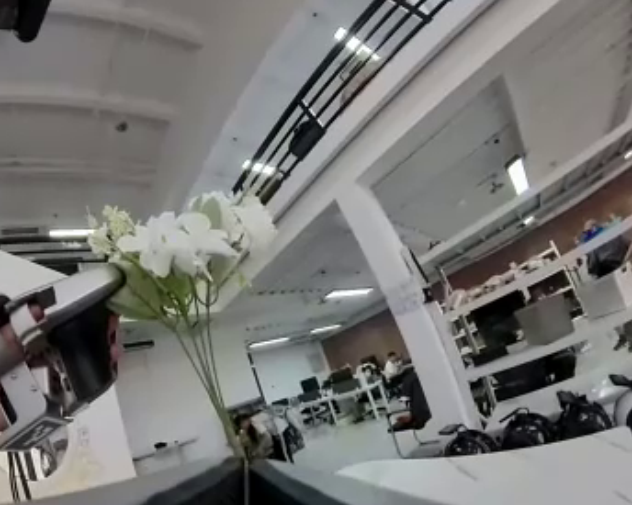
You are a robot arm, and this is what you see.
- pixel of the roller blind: Not in the image
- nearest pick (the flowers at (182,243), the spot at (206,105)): The flowers at (182,243)
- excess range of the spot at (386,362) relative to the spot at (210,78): 1.53 m
